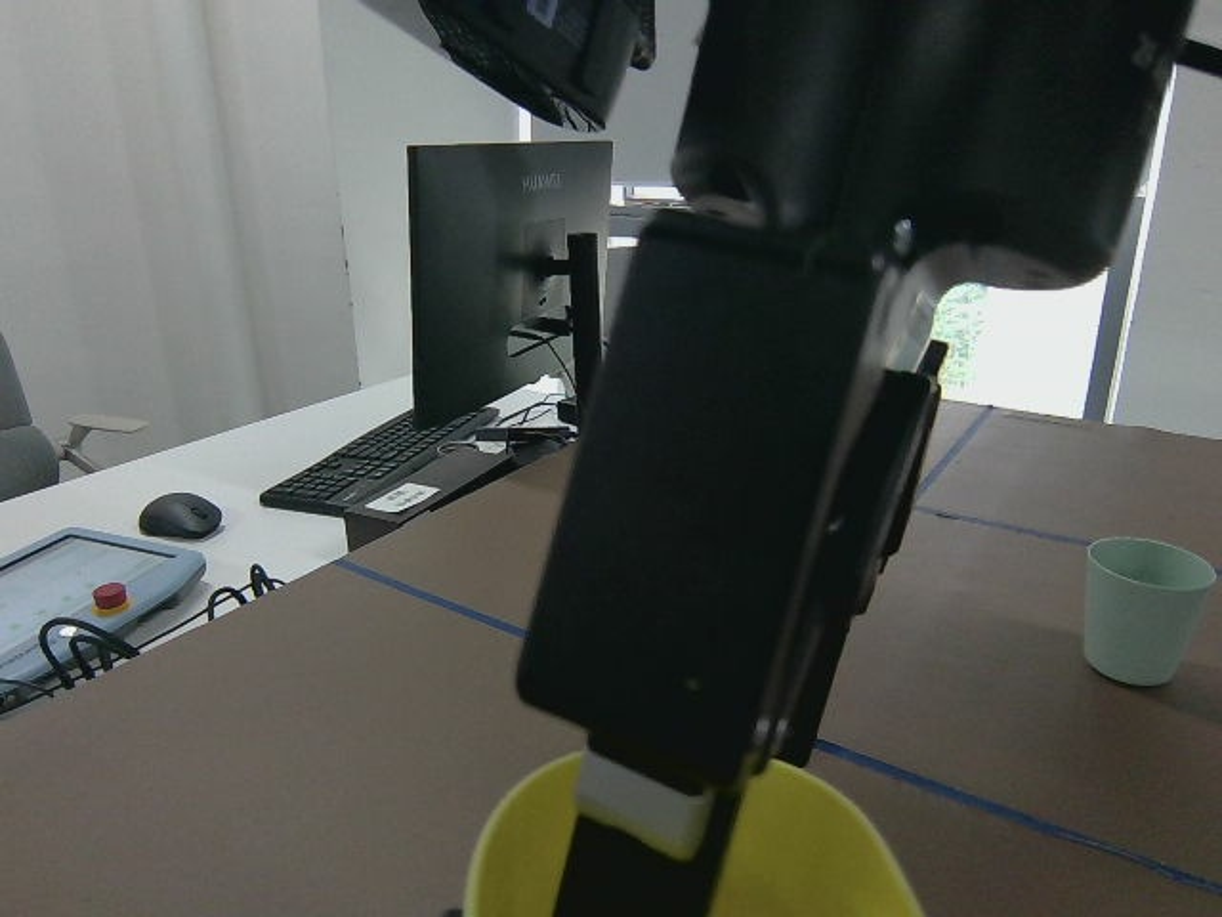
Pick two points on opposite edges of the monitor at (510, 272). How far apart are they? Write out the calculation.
Actual size ≈ 31.4 cm
Opposite edges: (508, 143), (513, 387)
Apparent size = √((513 − 508)² + (387 − 143)²) = 244 px
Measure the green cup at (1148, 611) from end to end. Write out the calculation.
Actual size ≈ 10.1 cm
Opposite edges: (1142, 685), (1154, 541)
Apparent size = √((1154 − 1142)² + (685 − 541)²) = 144 px
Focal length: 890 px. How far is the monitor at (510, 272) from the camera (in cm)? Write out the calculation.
Distance = focal length × actual size ÷ apparent size = 890 × 31.4 ÷ 244 = 114.5 cm
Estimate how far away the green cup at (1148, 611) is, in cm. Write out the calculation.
Distance = focal length × actual size ÷ apparent size = 890 × 10.1 ÷ 144 = 62.4 cm
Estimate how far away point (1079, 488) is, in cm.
94.0
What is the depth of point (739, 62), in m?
0.136
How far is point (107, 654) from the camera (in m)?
0.702
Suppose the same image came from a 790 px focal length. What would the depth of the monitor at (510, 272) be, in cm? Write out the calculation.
Distance = focal length × actual size ÷ apparent size = 790 × 31.4 ÷ 244 = 101.7 cm
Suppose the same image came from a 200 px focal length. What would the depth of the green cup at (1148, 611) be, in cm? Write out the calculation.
Distance = focal length × actual size ÷ apparent size = 200 × 10.1 ÷ 144 = 14.0 cm
